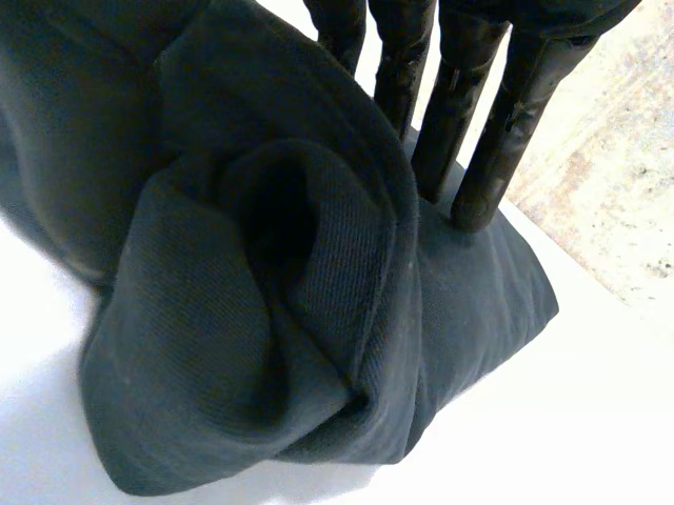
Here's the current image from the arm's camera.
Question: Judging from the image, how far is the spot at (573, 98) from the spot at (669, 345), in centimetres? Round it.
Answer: 38 centimetres.

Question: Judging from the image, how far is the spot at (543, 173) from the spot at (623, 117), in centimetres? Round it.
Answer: 13 centimetres.

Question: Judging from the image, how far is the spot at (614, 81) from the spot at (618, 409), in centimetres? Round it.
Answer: 53 centimetres.

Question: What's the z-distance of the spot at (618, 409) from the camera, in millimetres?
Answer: 266 millimetres.

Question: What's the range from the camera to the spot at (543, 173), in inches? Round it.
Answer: 26 inches.

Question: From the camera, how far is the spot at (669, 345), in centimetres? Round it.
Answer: 56 centimetres.

